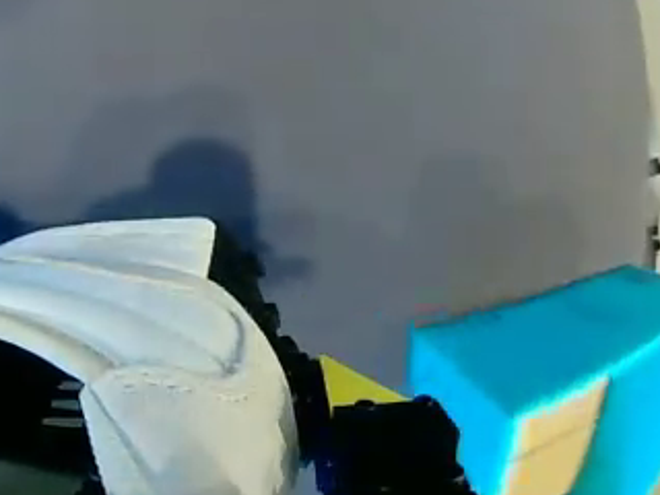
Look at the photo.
- depth of the spot at (17, 159): 233 mm
- range offset the spot at (399, 168) behind the spot at (147, 186): 47 mm
- the spot at (522, 372) camera distance: 261 mm
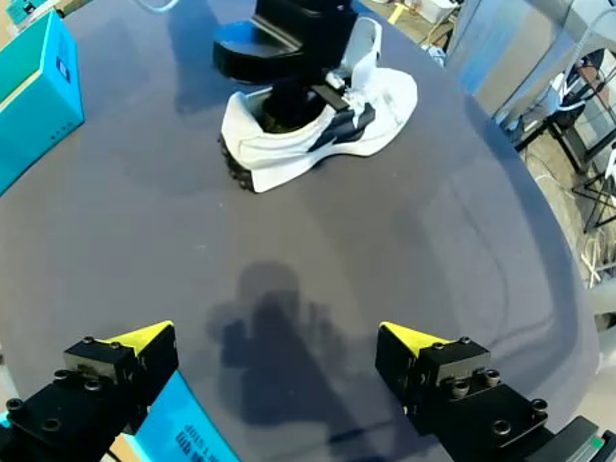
- depth of the shoe near (369, 120): 331 mm
- the spot at (309, 98) camera distance: 263 mm
